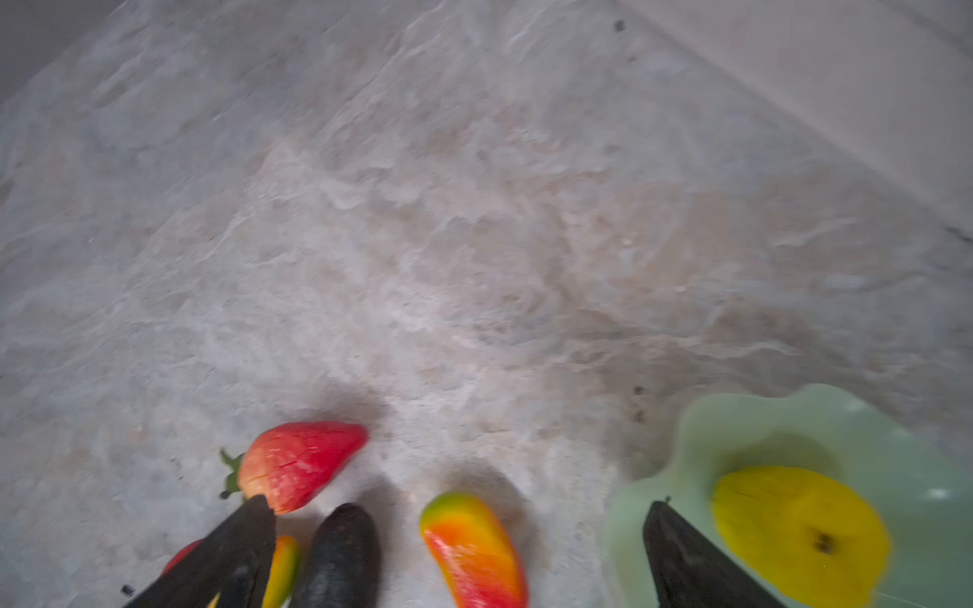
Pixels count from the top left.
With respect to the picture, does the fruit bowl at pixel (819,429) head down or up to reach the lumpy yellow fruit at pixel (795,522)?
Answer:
down
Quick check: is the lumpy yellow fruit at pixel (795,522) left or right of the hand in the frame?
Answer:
right
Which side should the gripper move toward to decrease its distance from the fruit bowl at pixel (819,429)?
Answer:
right
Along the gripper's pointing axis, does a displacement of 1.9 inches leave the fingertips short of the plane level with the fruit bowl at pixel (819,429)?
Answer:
yep
